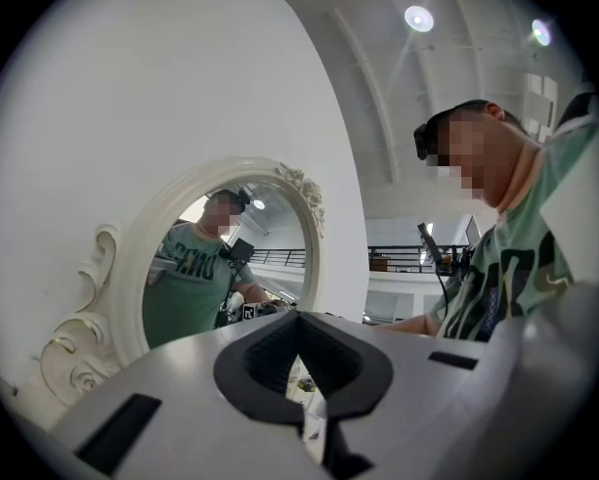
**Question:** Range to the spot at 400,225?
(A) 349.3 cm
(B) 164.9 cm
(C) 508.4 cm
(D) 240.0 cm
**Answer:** C

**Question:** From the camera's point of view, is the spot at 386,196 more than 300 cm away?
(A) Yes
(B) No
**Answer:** A

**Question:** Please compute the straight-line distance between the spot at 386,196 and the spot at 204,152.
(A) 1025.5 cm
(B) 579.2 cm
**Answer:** B

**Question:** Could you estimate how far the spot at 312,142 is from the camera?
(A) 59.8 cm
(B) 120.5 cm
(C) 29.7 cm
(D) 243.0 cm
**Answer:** A

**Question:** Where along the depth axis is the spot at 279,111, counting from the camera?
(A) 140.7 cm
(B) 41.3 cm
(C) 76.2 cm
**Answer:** B

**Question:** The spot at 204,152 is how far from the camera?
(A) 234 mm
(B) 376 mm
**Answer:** A

